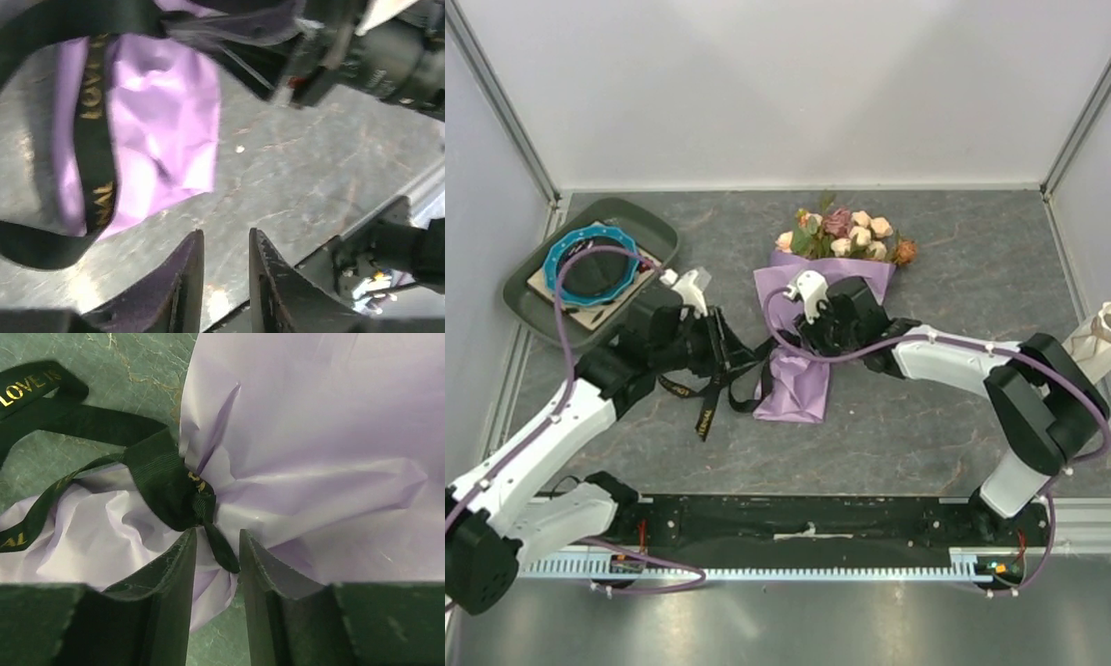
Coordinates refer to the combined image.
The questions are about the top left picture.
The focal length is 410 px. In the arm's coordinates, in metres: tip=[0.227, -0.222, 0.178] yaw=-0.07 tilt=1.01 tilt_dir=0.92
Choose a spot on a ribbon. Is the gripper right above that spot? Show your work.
Ribbon: pixel (89, 15)
Going straight down, the gripper lands at: (79, 201)
Offset right in the image ≈ -0.002 m
Offset up in the image ≈ 0.106 m
Image right, in the arm's axes = (cos(yaw), sin(yaw)) = (cos(-0.07), sin(-0.07)) = (0.998, -0.070)
Image up, in the arm's axes = (-sin(yaw), cos(yaw)) = (0.070, 0.998)
Move = offset right * image right + offset up * image up = -0.002 * (0.998, -0.070) + 0.106 * (0.070, 0.998) = (0.005, 0.106) m
Goal = tip + move = (0.227, -0.222) + (0.005, 0.106) = (0.232, -0.116) m
Distance to move = sqrt(0.005^2 + 0.106^2) = 0.106 m
Lined up (within 0.02 m)? 0.106 >= 0.02, so no
